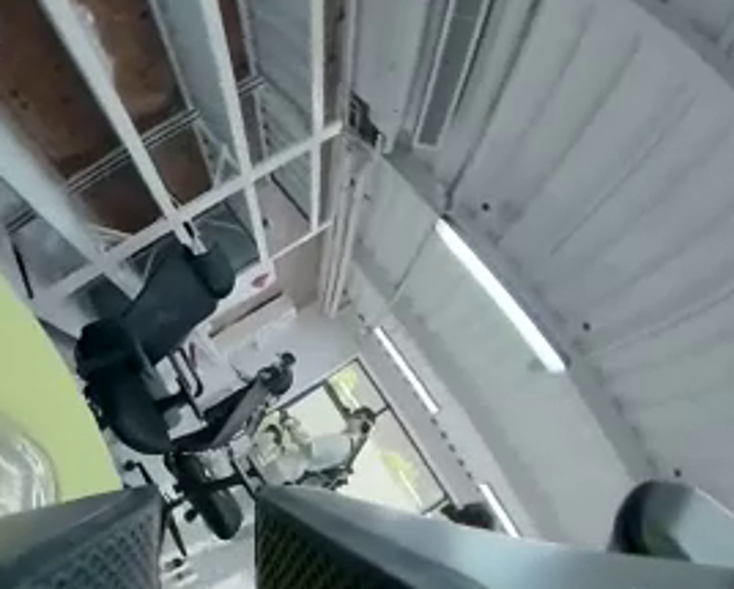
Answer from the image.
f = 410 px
Input: the depth at the spot at pixel column 187, row 28? Tell me briefly.
Output: About 4.5 ft.
Input: For the log: distance between the spot at pixel column 187, row 28 and the spot at pixel column 9, row 67? Tell me briefly.
Output: Looks like 2.7 ft.
Input: For this image, determine the depth of the spot at pixel column 362, row 163. Tell me briefly.
Output: It's roughly 11.2 ft from the lens.
Input: Estimate the distance that separates the spot at pixel column 442, row 99 and the spot at pixel column 321, row 130. Tell me briefly.
Output: About 2.7 ft apart.
Input: Which object lies further away from the lens, the spot at pixel column 9, row 67 or the spot at pixel column 442, row 99? Tell me briefly.
Output: the spot at pixel column 442, row 99
Input: Where along the depth axis is the spot at pixel column 532, row 89, counting from the camera? Tell me briefly.
Output: Roughly 7.3 ft from the viewpoint.
